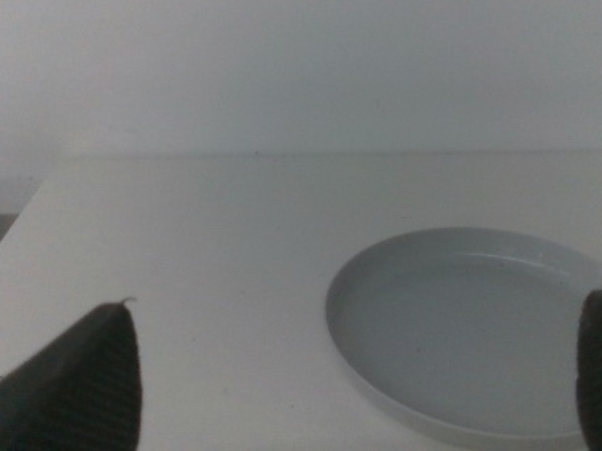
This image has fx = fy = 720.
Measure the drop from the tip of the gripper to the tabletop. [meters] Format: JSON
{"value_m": 0.182}

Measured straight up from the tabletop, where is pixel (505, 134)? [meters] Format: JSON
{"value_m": 0.015}

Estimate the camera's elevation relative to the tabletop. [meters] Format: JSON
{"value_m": 0.257}

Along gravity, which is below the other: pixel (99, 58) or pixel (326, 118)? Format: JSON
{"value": "pixel (326, 118)"}

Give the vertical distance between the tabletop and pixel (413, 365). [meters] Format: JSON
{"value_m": 0.000}

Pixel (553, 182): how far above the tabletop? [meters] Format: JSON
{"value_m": 0.000}

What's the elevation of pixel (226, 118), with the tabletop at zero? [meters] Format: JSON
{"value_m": 0.034}

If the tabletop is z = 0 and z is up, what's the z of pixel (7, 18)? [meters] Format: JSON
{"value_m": 0.122}

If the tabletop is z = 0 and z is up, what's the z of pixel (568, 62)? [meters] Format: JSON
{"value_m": 0.081}

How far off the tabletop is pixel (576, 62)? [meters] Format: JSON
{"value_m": 0.081}

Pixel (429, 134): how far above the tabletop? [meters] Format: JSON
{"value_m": 0.016}

